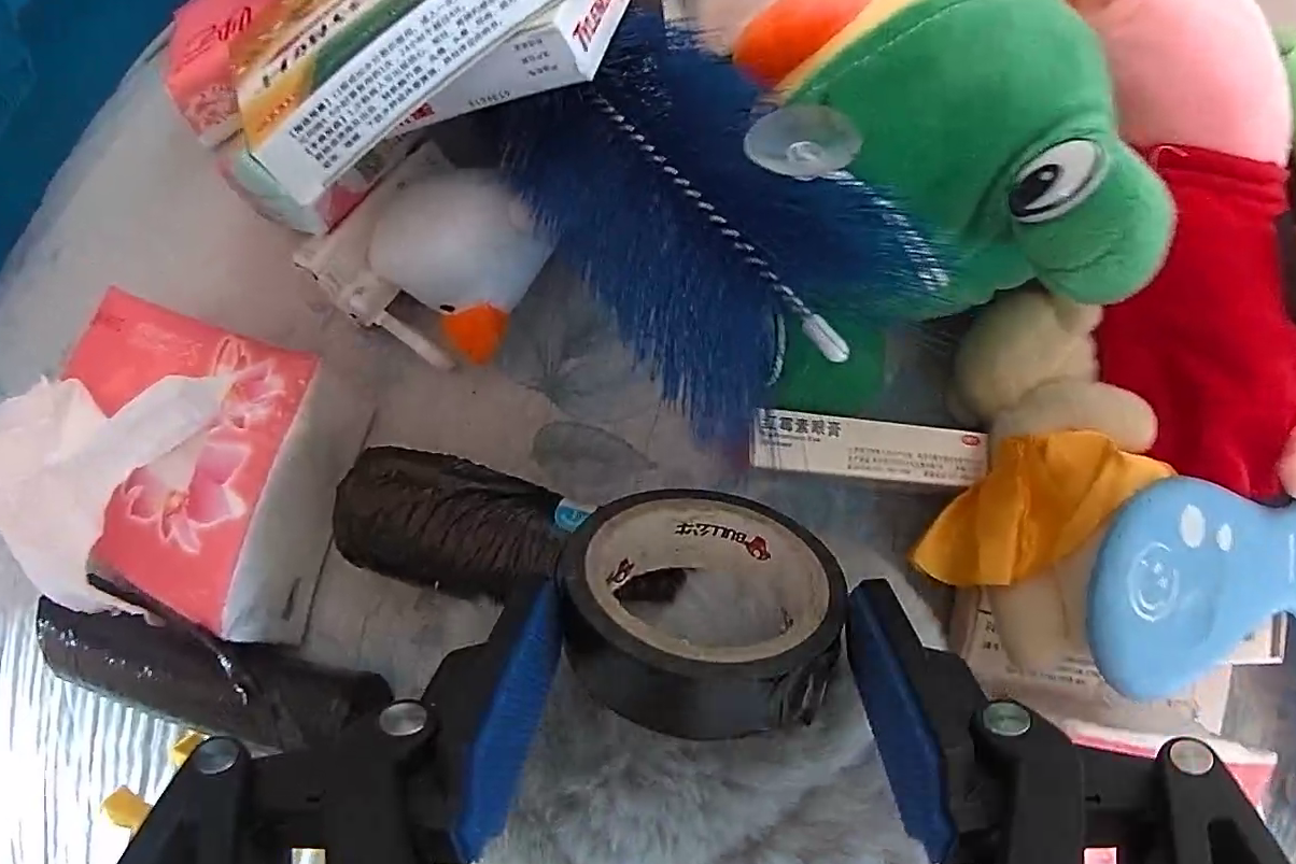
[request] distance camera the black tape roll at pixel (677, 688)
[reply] Somewhere near 10.0 centimeters.
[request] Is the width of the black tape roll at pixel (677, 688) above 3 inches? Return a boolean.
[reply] false
